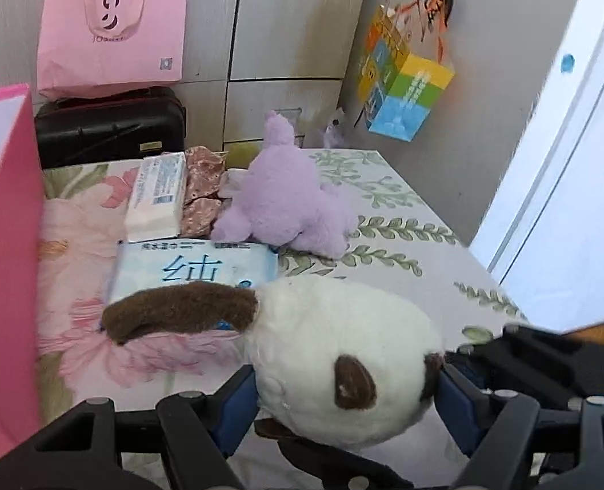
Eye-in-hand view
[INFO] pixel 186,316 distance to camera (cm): 15
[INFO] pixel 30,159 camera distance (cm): 30
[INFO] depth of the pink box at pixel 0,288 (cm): 18
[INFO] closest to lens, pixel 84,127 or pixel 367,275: pixel 367,275
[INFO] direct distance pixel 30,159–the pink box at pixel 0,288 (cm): 16
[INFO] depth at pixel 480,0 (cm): 67
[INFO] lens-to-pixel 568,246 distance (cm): 88
